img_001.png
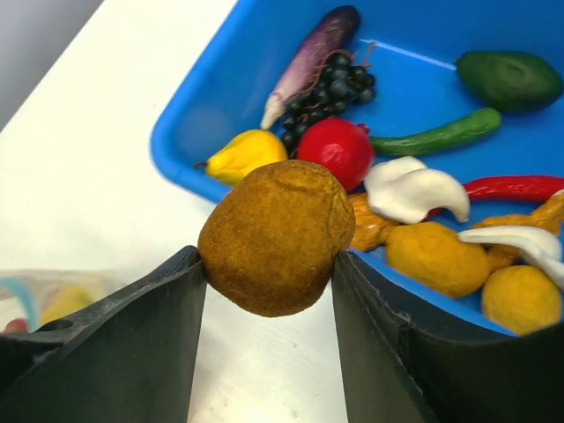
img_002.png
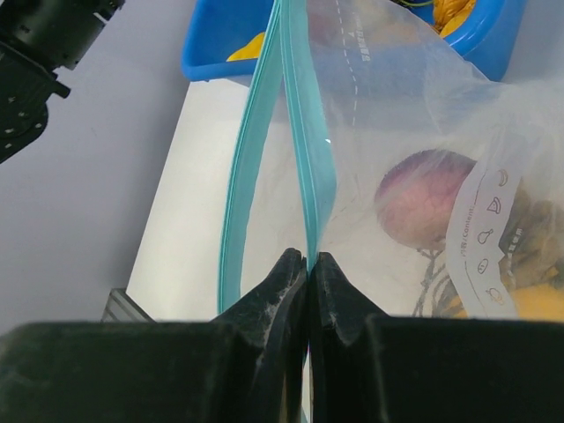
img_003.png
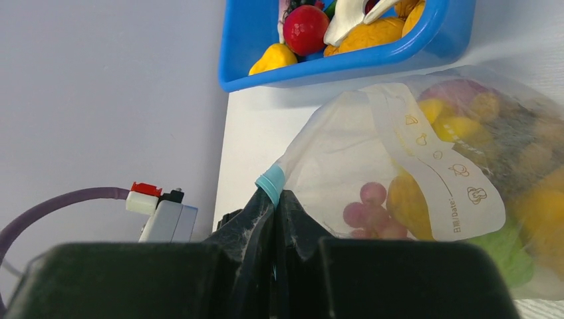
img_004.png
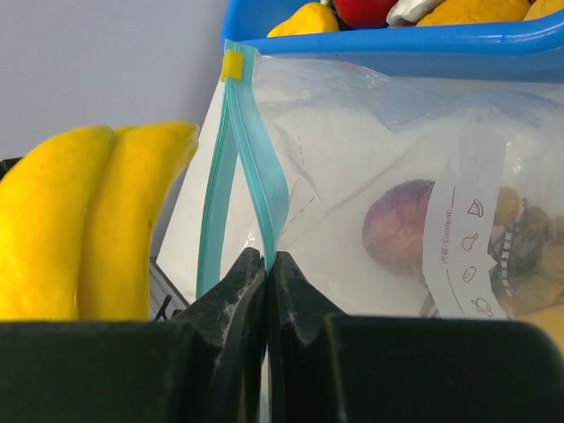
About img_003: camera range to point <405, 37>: 23 cm
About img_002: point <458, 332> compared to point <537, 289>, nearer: Point <458, 332>
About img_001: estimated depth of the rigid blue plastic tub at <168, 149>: 33 cm
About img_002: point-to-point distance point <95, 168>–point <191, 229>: 23 cm
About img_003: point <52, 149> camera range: 59 cm
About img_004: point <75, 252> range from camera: 14 cm
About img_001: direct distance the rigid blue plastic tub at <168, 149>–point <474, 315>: 26 cm
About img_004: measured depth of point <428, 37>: 24 cm
